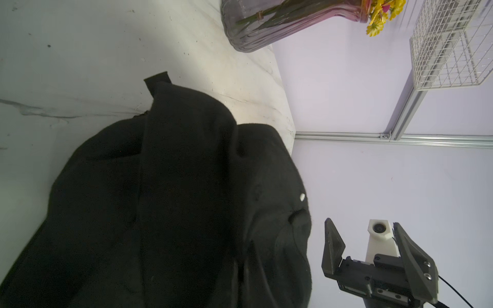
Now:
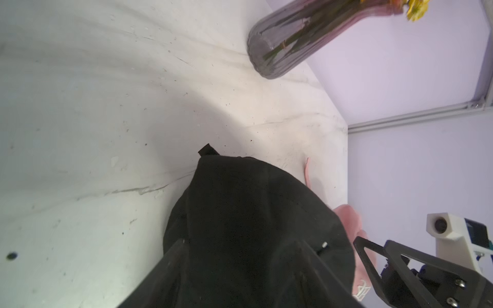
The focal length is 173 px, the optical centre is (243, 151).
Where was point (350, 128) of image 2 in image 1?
[297, 134]
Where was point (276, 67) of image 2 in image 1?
[247, 38]
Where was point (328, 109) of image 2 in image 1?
[283, 109]
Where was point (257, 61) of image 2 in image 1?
[229, 24]
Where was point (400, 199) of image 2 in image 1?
[323, 201]
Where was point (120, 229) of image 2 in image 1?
out of view
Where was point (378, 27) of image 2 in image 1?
[339, 44]
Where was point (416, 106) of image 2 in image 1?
[349, 126]
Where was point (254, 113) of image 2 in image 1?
[214, 79]
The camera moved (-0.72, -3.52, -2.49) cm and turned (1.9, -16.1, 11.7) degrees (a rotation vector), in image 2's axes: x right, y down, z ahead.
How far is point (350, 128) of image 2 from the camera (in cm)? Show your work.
In image 1: (297, 134)
Lens distortion: small
Corrected for the turn = (297, 134) rotated by (-1.9, 16.1, -11.7) degrees = (352, 120)
Parallax in y = 120 - 128 = -8 px, too small to triangulate
Estimated depth ≈ 81.2 cm
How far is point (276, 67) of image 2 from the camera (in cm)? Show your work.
In image 1: (247, 38)
Lens distortion: small, but non-square pixels can throw off triangulation
Estimated depth ≈ 33.8 cm
